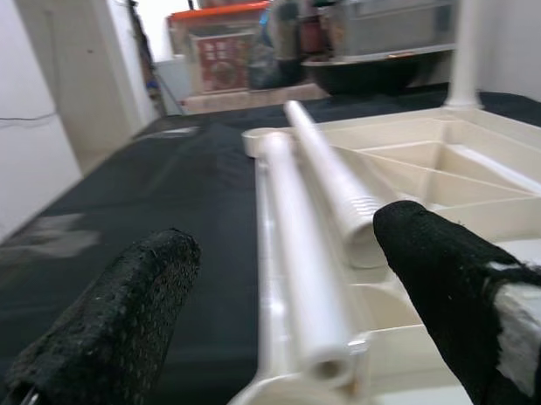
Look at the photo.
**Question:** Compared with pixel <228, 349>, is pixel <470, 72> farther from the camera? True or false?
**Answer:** True.

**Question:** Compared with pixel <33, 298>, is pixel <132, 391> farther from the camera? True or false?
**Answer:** False.

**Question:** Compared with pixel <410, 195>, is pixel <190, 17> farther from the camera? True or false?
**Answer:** True.

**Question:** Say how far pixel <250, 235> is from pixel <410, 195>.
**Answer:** Approx. 17 cm.

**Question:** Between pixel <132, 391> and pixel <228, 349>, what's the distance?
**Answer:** Approx. 17 cm.

